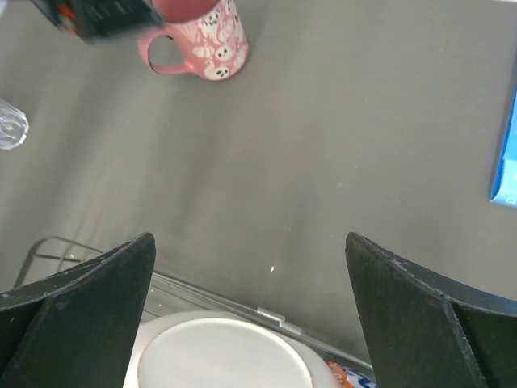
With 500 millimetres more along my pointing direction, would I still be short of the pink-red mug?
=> No.
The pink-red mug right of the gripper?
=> No.
